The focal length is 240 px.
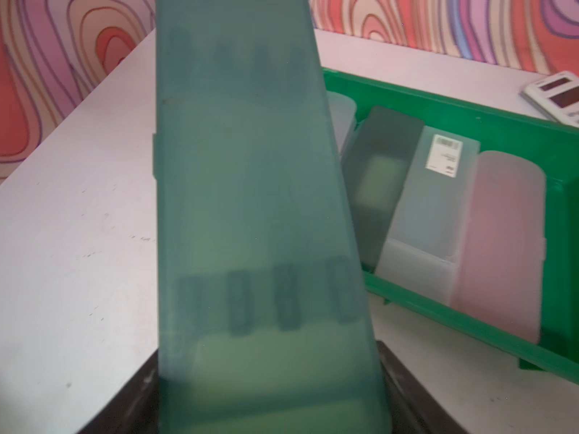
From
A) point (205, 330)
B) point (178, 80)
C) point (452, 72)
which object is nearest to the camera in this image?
point (205, 330)

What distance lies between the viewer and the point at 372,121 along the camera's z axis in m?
0.321

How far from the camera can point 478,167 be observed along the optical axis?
12.45 inches

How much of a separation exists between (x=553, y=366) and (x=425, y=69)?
42.4 cm

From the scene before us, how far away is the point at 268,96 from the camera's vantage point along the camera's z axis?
0.364ft

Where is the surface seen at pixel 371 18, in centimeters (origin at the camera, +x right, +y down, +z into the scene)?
(15.2, -34.8, 46.3)

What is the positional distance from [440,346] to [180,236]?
28.0 centimetres

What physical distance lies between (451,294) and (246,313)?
0.247 m

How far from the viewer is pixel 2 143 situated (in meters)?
0.391

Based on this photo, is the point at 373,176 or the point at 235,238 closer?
the point at 235,238

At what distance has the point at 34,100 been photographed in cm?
41.4

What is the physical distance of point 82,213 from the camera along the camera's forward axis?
1.055 ft

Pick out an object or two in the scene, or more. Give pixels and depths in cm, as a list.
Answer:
- barcode label (443, 156): 31.7 cm

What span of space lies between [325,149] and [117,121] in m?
0.432

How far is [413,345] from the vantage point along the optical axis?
25.4cm

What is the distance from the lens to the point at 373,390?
8.3cm

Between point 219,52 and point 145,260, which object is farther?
point 145,260

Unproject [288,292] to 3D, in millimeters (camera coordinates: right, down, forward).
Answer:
(0, 26, 90)
